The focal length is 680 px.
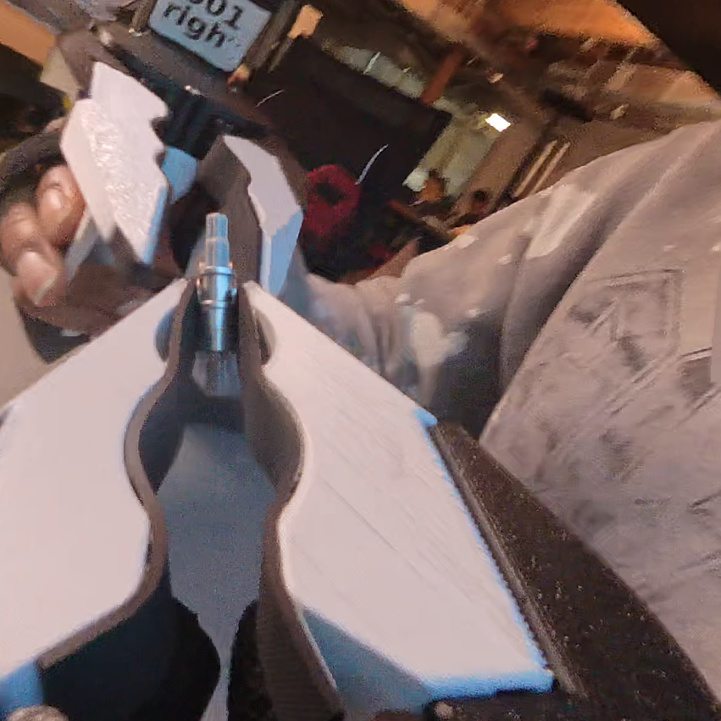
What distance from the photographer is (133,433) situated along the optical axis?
0.293 feet

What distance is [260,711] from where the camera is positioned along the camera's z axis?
239 mm

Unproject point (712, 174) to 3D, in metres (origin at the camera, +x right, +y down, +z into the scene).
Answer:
(0.153, -0.086, 0.352)

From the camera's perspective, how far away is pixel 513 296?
415mm

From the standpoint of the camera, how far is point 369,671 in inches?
2.65

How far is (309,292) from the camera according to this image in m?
0.42

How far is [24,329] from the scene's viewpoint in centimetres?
37.6

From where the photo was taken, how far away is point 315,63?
151.1 centimetres

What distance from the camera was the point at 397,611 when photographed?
73mm

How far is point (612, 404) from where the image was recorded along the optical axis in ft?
1.05
